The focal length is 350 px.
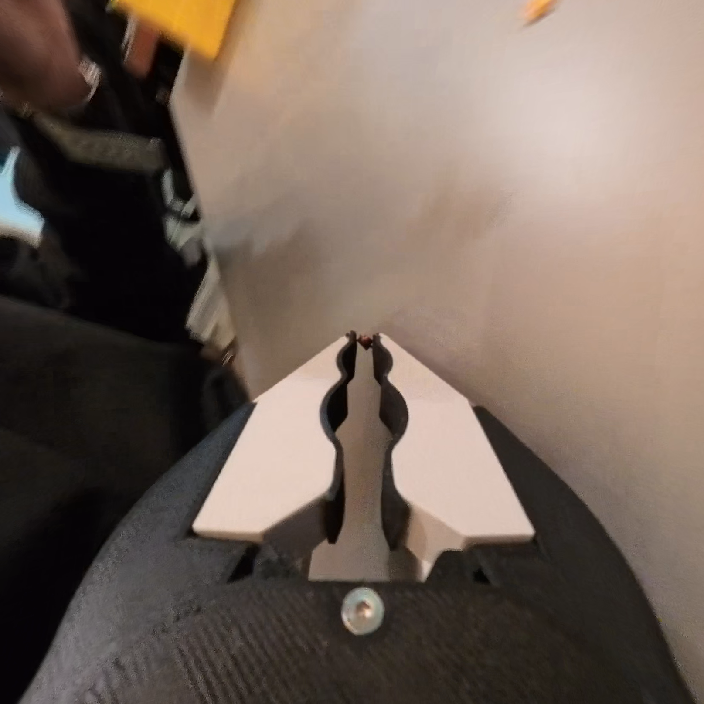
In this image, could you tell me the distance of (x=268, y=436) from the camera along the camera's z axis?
0.084m

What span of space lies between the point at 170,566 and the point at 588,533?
73 millimetres

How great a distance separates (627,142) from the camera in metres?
0.108

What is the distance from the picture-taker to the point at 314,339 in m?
0.210

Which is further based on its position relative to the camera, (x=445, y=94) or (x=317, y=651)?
(x=445, y=94)

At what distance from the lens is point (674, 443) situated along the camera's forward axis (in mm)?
86

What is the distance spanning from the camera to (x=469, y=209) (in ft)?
0.482

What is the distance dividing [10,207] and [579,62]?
4683 mm

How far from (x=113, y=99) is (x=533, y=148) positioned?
28.1cm

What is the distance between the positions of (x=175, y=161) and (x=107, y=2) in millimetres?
265

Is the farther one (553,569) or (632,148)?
(632,148)

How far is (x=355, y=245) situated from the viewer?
0.198m

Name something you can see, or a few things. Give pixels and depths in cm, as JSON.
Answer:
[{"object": "bench", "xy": [535, 221], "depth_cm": 12.5}]

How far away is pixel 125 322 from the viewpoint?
36.7cm

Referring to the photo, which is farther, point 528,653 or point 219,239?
point 219,239

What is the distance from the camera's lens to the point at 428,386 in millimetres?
101

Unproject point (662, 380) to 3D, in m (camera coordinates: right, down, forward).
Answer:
(0.084, 0.008, 0.091)

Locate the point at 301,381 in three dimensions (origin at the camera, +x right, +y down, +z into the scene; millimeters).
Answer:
(-14, 9, 103)
